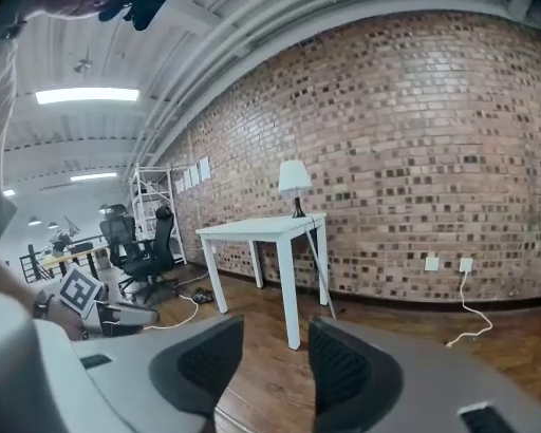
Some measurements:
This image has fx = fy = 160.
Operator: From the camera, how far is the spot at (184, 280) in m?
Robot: 1.95 meters
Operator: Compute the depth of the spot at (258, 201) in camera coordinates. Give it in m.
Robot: 1.50 meters
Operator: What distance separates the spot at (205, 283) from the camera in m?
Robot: 1.79 meters
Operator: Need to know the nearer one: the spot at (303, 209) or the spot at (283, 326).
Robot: The spot at (283, 326)
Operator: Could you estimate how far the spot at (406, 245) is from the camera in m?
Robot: 0.81 meters
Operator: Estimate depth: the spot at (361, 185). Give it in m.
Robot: 0.96 meters
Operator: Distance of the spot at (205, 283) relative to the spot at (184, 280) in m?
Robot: 0.43 meters
